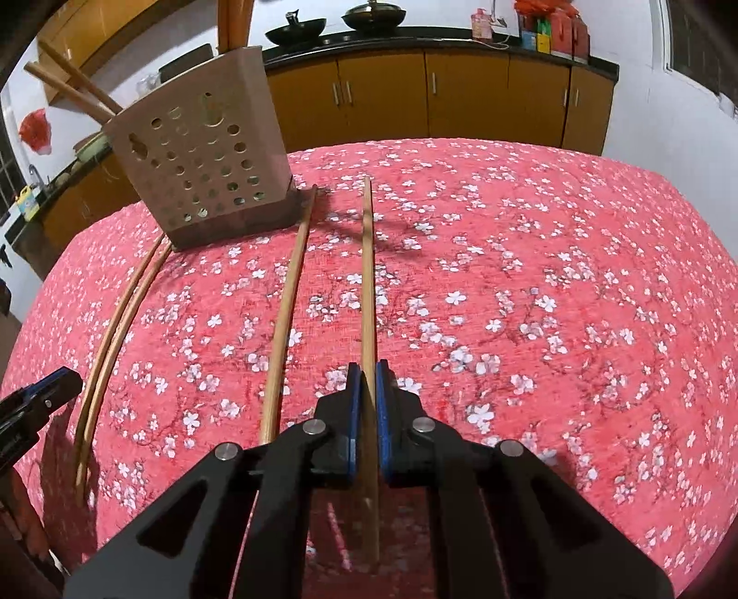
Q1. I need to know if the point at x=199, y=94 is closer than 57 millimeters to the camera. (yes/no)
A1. no

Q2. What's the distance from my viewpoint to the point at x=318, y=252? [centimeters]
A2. approximately 19.1 centimeters

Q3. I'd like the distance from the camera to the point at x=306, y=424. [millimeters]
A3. approximately 78 millimeters

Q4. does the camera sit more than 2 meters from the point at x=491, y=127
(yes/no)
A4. no

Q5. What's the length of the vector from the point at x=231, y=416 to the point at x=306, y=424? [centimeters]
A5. approximately 7.1 centimeters

